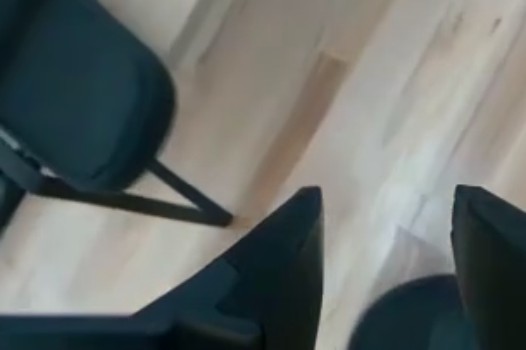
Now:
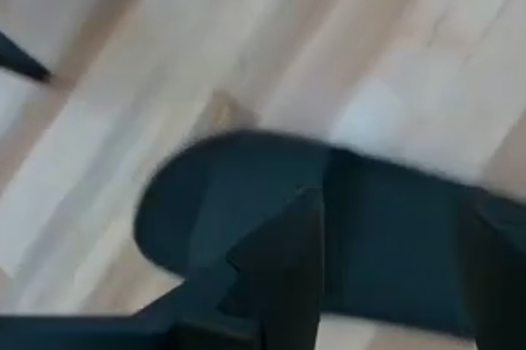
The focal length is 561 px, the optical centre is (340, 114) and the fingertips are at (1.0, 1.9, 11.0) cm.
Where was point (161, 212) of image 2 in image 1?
out of view
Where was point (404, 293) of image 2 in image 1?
out of view
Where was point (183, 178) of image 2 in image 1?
[391, 329]
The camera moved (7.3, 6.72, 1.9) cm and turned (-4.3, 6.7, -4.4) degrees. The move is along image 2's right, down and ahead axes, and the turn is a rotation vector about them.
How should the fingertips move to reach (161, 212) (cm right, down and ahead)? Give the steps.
Match in image 1: out of view, so can't triangulate
Depth by eye ≈ 32.4 cm
Right of the camera = (x − centre x) × depth ÷ focal length = (161 − 340) × 32.4 ÷ 561 = -10.3 cm
Down from the camera = (y − centre y) × depth ÷ focal length = (212 − 114) × 32.4 ÷ 561 = 5.7 cm
Offset = (right, down, depth) − fingertips = (-10.3, 5.7, 32.4) − (1.0, 1.9, 11.0) = (-11.3, 3.8, 21.4) cm
Between the fingers? no
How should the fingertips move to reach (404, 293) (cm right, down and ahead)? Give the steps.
Match in image 1: out of view, so can't triangulate
Depth by eye ≈ 28.4 cm
Right of the camera ≈ 3.3 cm
Down from the camera ≈ 9.2 cm
Offset = (right, down, depth) − fingertips = (3.3, 9.2, 28.4) − (1.0, 1.9, 11.0) = (2.3, 7.3, 17.4) cm
Between the fingers? no
